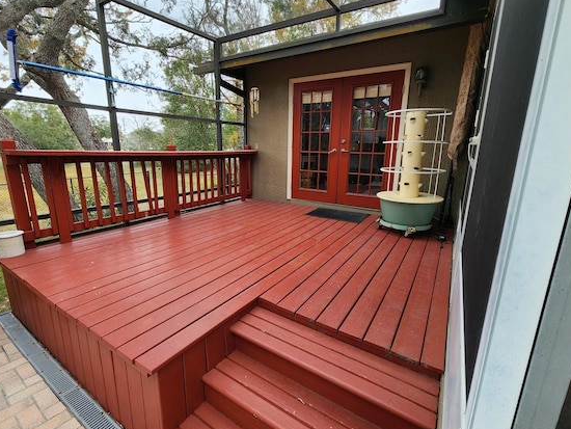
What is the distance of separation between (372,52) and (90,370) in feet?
14.7

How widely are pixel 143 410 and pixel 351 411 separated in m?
1.03

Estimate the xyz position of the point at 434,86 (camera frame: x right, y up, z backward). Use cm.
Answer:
(188, 161, -341)

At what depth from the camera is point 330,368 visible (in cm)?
133

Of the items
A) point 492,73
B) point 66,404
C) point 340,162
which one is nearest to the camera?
point 492,73

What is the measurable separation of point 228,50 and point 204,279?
4.53 m

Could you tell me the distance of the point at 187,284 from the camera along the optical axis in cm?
193

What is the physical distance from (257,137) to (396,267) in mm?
3646

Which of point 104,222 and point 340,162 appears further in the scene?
point 340,162

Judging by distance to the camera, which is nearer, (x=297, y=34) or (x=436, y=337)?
(x=436, y=337)

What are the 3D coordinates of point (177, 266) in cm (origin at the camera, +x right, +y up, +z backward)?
(-89, -42, -223)

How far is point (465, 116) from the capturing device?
2899 millimetres

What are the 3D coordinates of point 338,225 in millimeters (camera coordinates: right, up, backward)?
(681, -145, -3475)

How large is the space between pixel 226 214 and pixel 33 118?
7261 millimetres

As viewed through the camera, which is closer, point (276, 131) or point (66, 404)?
point (66, 404)

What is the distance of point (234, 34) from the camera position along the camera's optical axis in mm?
4466

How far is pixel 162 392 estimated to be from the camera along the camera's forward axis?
4.18 feet

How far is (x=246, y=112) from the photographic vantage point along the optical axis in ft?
17.0

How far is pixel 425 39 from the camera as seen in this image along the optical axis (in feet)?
11.0

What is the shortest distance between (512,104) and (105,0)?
13.8ft

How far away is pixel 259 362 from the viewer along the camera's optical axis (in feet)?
5.13

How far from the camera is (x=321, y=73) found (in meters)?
4.18

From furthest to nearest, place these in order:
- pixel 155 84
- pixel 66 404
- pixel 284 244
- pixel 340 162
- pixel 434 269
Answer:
pixel 155 84 → pixel 340 162 → pixel 284 244 → pixel 434 269 → pixel 66 404
